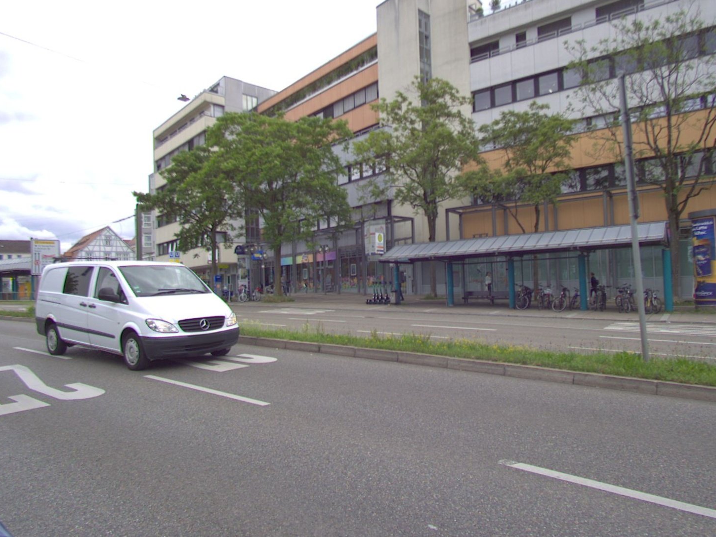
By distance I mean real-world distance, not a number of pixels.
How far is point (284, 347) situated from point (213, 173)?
24237 mm

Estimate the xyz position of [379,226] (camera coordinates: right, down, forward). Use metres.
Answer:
(1.60, -3.04, 36.81)

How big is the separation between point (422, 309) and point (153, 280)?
16.3 metres

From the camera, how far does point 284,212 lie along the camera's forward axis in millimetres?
31040

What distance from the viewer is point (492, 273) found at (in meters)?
26.7

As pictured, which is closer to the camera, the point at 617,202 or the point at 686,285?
the point at 686,285

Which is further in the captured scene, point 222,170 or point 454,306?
point 222,170

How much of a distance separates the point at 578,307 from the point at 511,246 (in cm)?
484

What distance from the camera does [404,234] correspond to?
3986 cm

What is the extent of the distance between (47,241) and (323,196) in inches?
1084

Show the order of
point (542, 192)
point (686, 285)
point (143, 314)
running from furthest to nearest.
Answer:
point (686, 285), point (542, 192), point (143, 314)

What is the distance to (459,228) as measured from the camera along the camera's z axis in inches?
1515

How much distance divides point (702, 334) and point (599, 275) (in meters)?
11.6

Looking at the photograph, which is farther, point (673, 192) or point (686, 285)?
point (686, 285)

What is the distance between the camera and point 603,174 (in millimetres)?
31333

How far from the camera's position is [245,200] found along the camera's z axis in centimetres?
3433

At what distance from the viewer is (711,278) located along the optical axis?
19.8 m

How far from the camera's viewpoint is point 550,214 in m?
32.2

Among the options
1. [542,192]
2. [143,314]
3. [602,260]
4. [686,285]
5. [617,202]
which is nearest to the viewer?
[143,314]

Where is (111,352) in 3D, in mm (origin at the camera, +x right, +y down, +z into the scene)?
(-4296, 1423, 8726)

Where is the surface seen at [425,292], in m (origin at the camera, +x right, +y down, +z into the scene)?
(5.18, 1.76, 37.68)

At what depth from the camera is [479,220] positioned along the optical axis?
115 feet

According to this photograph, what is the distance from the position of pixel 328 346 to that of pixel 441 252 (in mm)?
16644
